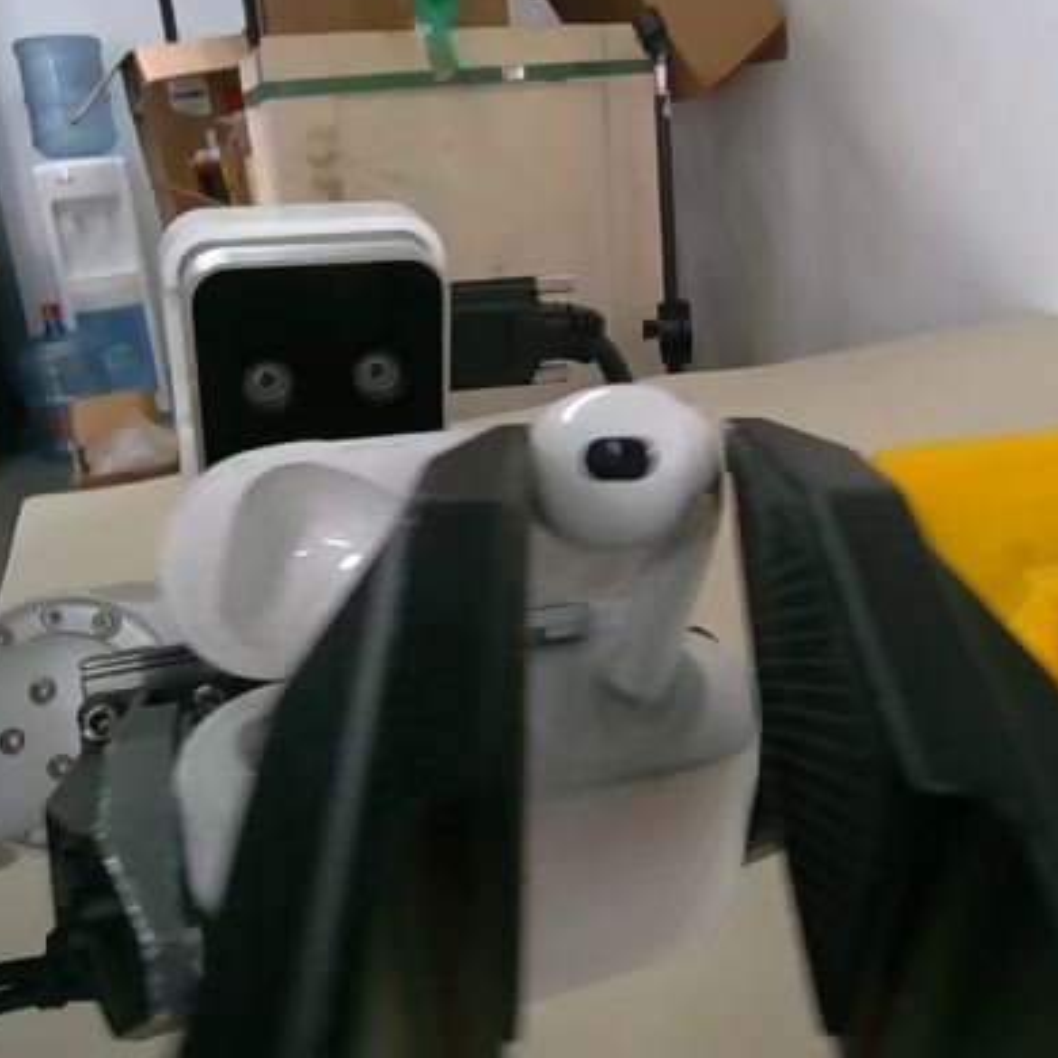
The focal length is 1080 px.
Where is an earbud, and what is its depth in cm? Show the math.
Location: (628, 454)
Edge pixels: (626, 386), (626, 546)
Span in the image = 546 - 386 = 160 px
Actual span ≈ 1.5 cm
Distance from the camera = focal length · actual span / span in the image = 1080 · 1.5 / 160 = 10.1 cm
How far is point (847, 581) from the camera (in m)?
0.069
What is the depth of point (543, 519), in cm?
9.6
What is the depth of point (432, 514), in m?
0.076
